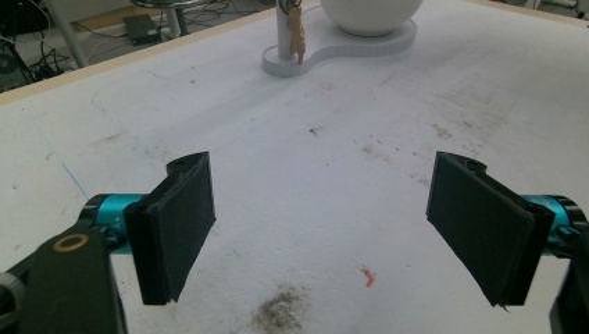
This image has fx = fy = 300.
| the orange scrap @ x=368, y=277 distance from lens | 6.8 inches |
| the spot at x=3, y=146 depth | 9.9 inches |
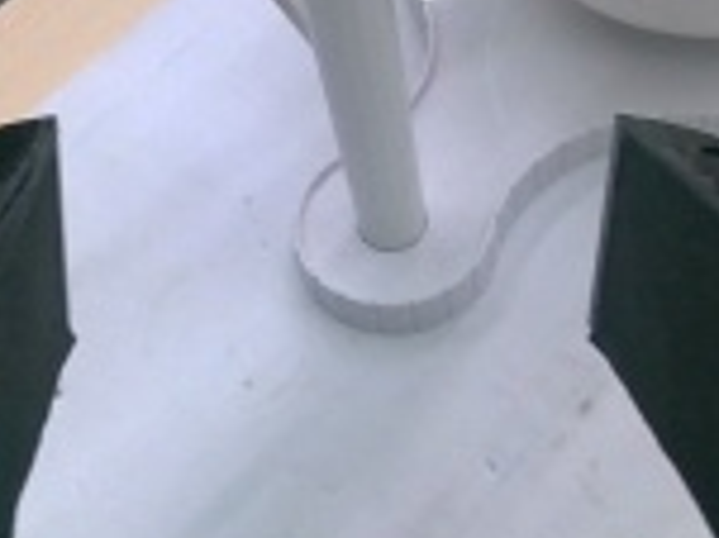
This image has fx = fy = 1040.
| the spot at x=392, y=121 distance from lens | 10.2 inches |
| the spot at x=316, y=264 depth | 11.6 inches |
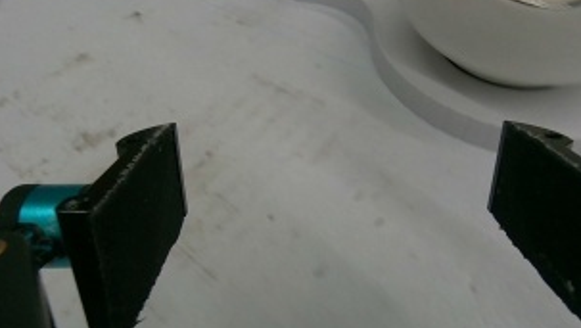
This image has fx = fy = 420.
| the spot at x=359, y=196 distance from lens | 6.9 inches |
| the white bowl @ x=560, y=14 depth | 5.3 inches |
